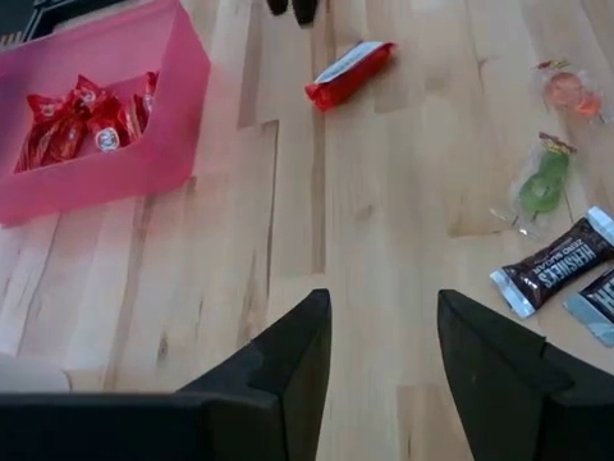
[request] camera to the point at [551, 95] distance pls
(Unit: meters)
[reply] About 0.286m.
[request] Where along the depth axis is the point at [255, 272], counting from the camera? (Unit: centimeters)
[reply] About 31.7cm.
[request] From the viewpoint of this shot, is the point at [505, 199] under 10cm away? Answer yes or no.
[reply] No.
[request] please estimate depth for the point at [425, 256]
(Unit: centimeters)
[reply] About 27.2cm.
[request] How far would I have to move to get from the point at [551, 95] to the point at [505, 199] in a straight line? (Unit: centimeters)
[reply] About 9.1cm.
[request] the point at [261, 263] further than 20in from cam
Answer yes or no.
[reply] No.
